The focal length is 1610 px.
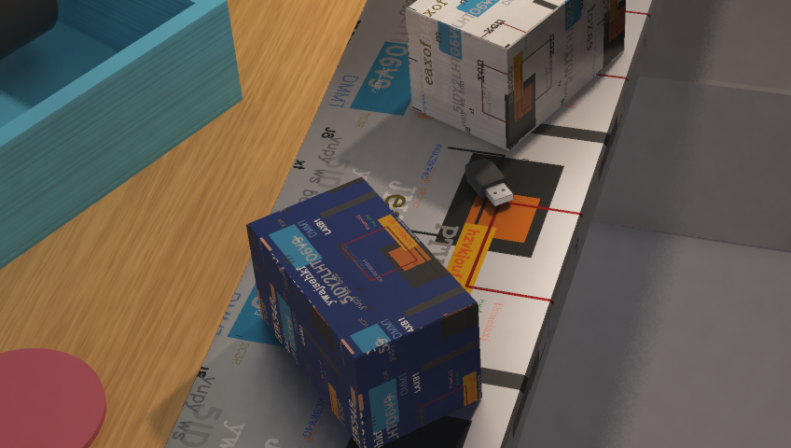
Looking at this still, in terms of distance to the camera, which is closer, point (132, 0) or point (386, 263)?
point (386, 263)

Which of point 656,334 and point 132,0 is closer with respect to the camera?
point 132,0

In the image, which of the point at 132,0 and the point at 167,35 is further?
the point at 132,0

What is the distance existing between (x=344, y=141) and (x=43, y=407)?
0.261 metres

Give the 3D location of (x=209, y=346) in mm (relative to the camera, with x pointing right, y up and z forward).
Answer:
(-99, -65, 859)

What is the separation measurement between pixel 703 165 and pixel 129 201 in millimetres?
1194

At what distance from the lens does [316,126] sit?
0.999 m

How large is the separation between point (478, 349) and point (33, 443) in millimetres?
228

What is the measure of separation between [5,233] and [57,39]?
8.56 inches

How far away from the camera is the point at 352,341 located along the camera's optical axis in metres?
0.761

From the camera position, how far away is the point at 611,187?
208.5 centimetres

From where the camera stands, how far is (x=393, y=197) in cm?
94.3

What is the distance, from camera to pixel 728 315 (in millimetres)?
1990

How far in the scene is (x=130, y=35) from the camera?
3.431 feet

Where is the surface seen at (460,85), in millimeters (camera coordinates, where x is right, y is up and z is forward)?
(39, 83, 963)

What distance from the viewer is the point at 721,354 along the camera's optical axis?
6.372ft

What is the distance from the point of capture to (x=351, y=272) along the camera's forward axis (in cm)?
79.7

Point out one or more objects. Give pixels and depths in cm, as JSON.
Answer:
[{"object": "USB stick", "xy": [488, 181], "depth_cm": 93.3}]
